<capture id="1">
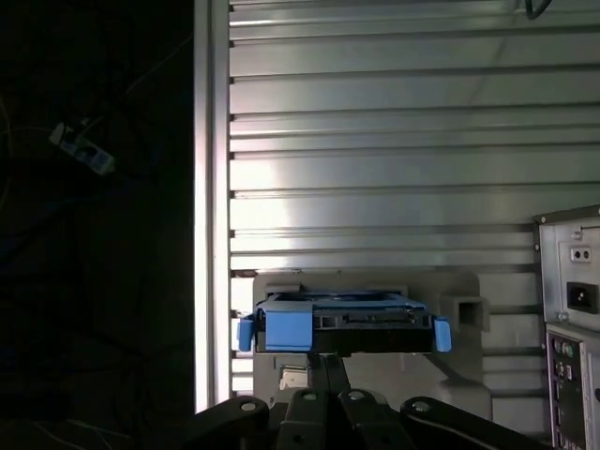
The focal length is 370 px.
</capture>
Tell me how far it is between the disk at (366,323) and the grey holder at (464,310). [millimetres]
approx. 167 mm

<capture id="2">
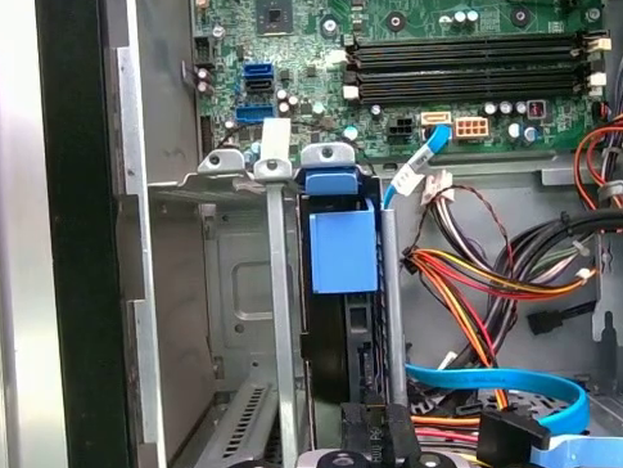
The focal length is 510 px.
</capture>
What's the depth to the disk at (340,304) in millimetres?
approx. 169 mm

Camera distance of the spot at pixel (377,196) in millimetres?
approx. 174 mm

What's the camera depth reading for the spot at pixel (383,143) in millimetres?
approx. 302 mm

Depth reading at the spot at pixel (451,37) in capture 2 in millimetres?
approx. 295 mm

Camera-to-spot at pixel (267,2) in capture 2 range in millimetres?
approx. 303 mm

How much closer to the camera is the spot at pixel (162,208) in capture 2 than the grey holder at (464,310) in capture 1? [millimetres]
90 mm

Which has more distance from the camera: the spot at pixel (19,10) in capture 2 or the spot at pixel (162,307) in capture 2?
the spot at pixel (19,10) in capture 2

